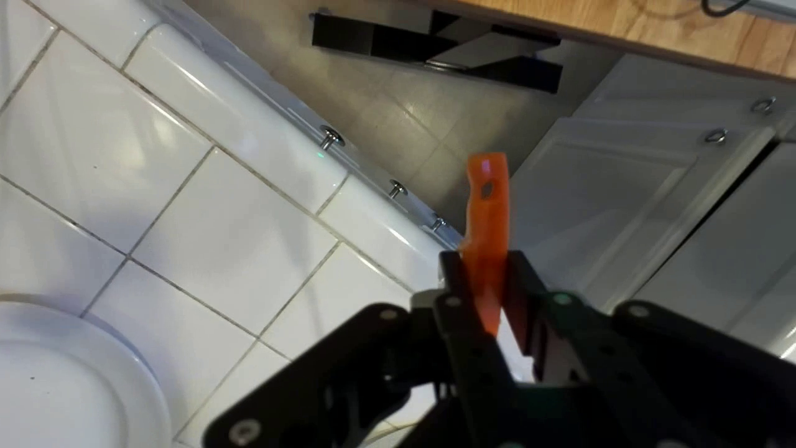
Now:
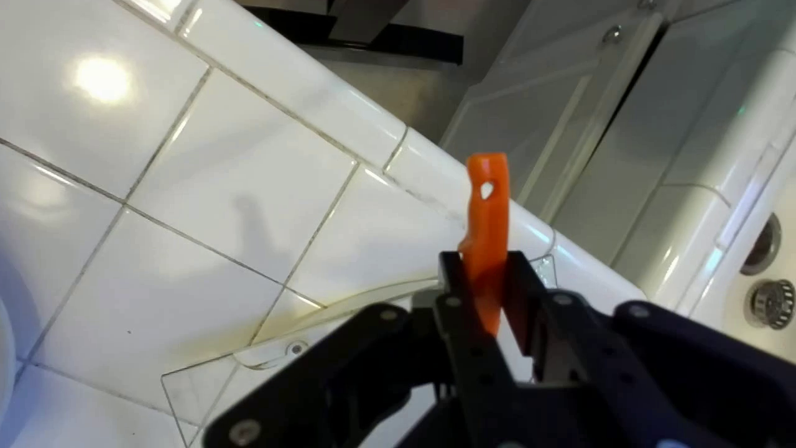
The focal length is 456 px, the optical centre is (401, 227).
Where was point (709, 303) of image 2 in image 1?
out of view
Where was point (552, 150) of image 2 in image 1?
[628, 238]
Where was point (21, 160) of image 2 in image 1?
[190, 303]
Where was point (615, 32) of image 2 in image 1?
[721, 137]
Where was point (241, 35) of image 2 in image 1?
[368, 218]
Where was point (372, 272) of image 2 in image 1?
hidden
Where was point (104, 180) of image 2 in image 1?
[246, 321]
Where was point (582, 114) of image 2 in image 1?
[666, 212]
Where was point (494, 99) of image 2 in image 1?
[581, 147]
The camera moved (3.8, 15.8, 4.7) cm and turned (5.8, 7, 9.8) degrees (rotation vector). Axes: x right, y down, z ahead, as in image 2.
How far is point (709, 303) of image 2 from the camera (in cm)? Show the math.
Same point in image 1: out of view, so can't triangulate
Depth ≈ 45.0 cm
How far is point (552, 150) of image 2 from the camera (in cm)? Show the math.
Same point in image 1: (628, 238)
Lens distortion: small
Corrected for the turn = (628, 238) rotated by (-5.8, -7, -9.8) degrees = (565, 250)
Disparity in y = 250 − 150 = 100 px
Pixels from centre = 250 − 227 = 23 px
Depth = (focal length × move down − pixels from centre × move ahead) ÷ disparity = (456 × 15.8 − 23 × 4.7) ÷ 100 = (7204.8 − 108.1) ÷ 100 = 7096.7 ÷ 100 = 71.0 cm
